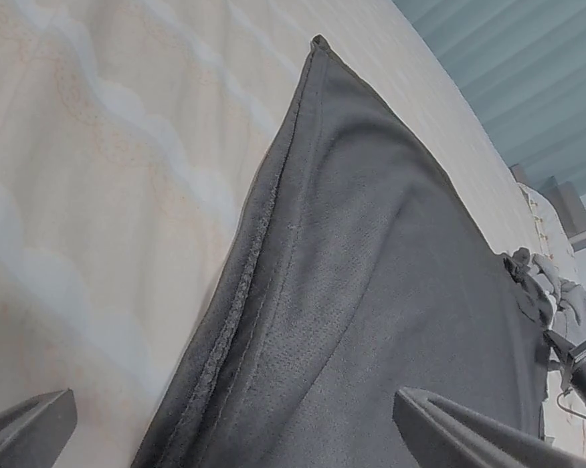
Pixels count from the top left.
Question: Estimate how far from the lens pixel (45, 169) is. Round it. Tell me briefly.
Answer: 10 centimeters.

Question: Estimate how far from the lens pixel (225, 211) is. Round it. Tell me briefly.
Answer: 15 centimeters.

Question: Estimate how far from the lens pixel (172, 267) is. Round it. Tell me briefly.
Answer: 12 centimeters.

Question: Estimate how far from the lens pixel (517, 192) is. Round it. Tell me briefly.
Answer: 121 centimeters.

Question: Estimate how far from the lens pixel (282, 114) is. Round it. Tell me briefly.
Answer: 22 centimeters.

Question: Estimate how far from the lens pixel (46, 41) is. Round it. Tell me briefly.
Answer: 11 centimeters.

